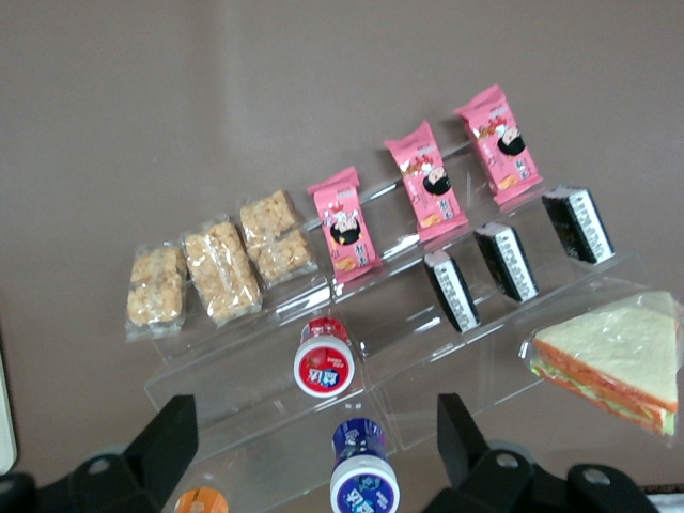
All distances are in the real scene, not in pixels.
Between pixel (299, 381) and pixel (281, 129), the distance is 0.305 m.
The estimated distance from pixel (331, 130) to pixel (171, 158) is 0.202 m.
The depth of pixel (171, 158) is 0.510 m.
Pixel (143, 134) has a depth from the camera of 0.505 m.
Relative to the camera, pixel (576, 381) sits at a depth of 0.358 m.
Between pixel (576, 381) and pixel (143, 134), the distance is 0.542 m.
